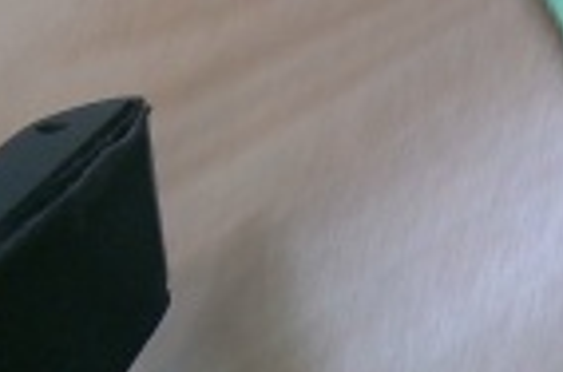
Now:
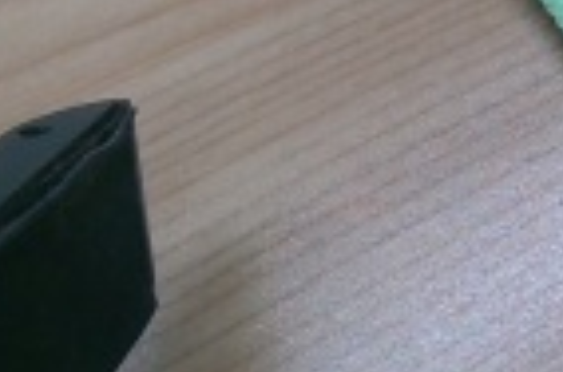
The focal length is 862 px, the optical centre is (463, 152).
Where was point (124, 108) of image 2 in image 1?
on the gripper
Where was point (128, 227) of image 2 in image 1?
on the gripper
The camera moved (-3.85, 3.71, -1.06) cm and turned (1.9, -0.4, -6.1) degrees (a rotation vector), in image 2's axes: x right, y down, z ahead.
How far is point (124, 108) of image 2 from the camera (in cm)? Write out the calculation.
Match in image 1: it moves with the camera, so can't triangulate
Estimated depth ≈ 8.8 cm
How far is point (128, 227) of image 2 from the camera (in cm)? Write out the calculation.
Match in image 1: it moves with the camera, so can't triangulate
Estimated depth ≈ 8.6 cm
